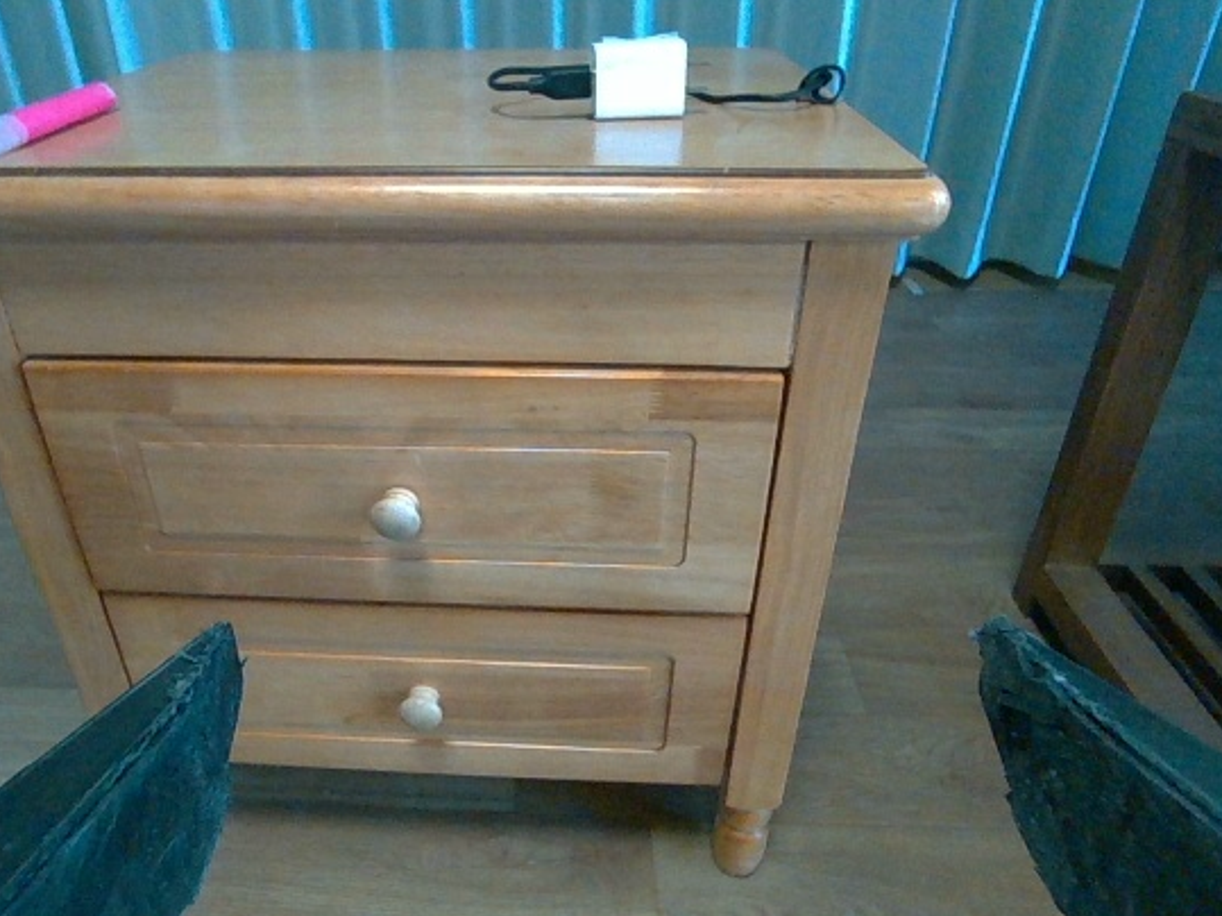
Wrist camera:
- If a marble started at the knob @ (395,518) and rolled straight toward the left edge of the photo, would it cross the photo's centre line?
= no
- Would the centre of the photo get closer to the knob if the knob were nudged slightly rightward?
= yes
